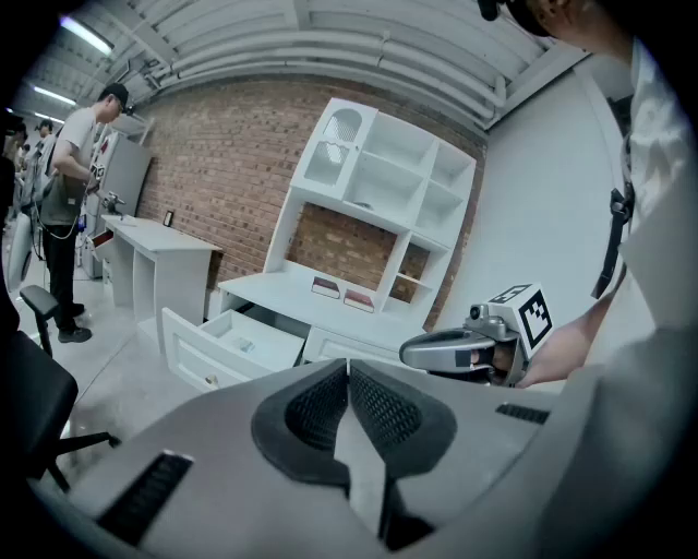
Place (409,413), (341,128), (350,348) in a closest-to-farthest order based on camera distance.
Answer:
(409,413)
(350,348)
(341,128)

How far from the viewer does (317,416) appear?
69 mm

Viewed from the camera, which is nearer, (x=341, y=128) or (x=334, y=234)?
(x=341, y=128)

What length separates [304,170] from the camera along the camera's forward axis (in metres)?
0.784

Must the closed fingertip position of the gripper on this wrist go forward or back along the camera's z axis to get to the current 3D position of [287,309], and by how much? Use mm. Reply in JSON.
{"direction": "forward", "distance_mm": 453}

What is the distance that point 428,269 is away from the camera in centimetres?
104.9

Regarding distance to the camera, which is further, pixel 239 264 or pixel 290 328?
pixel 239 264

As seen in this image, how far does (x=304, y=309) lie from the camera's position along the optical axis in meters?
0.627

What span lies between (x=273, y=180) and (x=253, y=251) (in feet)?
1.851

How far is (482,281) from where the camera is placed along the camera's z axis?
3.046 feet

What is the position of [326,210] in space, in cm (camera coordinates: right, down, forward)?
(-15.2, -47.5, 111.6)

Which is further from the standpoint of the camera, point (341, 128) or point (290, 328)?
point (290, 328)

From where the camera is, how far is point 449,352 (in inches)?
5.74

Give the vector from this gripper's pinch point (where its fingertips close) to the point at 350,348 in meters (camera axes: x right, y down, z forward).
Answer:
(0.002, 0.211, 0.466)

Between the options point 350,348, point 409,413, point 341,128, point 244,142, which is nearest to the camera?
point 409,413

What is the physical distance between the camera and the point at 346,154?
77.6 centimetres

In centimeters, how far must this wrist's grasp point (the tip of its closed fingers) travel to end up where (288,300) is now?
59.3

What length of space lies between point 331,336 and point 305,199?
2.871 feet

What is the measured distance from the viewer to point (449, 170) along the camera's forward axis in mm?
979

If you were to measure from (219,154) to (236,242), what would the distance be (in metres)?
0.845

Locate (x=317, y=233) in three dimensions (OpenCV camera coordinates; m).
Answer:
(-0.214, -0.313, 1.140)

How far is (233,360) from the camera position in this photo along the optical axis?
30.3 cm

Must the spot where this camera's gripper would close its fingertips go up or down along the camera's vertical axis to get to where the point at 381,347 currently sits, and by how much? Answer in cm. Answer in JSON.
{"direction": "down", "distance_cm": 20.9}

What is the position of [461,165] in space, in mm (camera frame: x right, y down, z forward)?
(778, -764, 864)

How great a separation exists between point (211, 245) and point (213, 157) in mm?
807

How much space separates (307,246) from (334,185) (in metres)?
0.492
